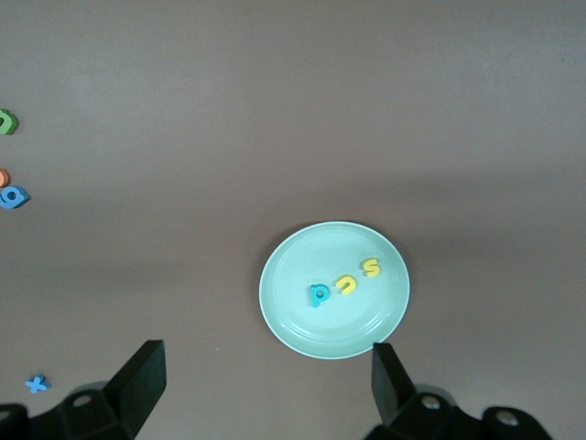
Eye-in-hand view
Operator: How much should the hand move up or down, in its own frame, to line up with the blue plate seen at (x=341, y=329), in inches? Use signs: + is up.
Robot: -5.2
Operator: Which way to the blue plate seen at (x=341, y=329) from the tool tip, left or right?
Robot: right
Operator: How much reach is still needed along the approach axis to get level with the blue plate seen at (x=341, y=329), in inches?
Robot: 12.7
